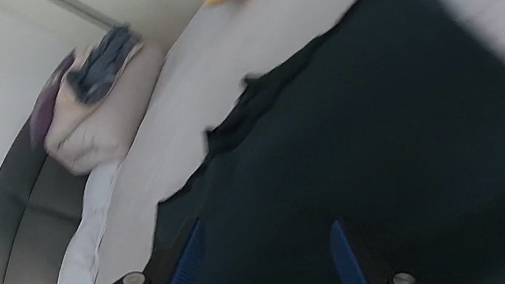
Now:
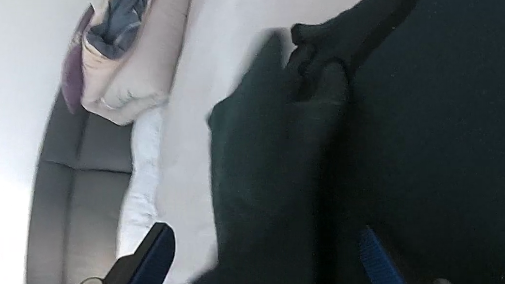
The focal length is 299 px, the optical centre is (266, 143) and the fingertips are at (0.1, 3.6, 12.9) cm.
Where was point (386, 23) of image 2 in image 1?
[294, 73]
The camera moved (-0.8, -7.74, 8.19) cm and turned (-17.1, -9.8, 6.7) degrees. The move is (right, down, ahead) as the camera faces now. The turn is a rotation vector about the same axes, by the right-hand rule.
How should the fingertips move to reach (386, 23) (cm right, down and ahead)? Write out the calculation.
In image 1: (294, 73)
Lens distortion: too large to triangulate
Depth ~ 14.2 cm
Right of the camera ~ 6.5 cm
Down from the camera ~ -6.5 cm
From the fingertips = (right, down, depth) - fingertips = (6.5, -6.5, 14.2) - (0.1, 3.6, 12.9) = (6.4, -10.1, 1.3) cm
If I closed now, would that point be between the fingertips? no
